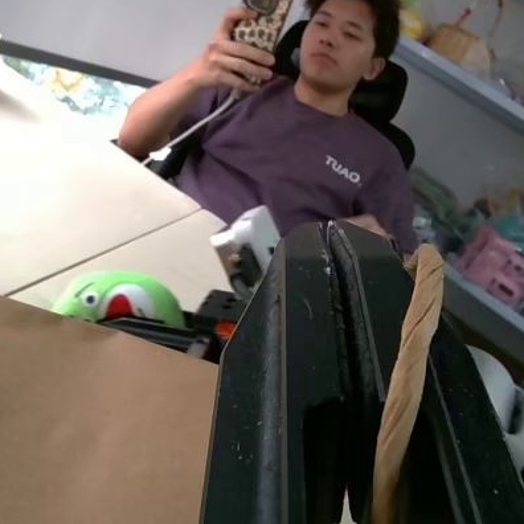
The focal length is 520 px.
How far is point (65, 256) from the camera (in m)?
0.43
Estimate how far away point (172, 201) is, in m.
0.67
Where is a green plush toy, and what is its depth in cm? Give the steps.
Location: (101, 295)
Edges: (64, 293), (176, 301)
Apparent size = √((176 - 64)² + (301 - 293)²) = 112 px
Physical size ≈ 7.1 cm
Distance from the camera = focal length · physical size / apparent size = 520 · 7.1 / 112 = 33.0 cm
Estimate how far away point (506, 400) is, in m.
0.30
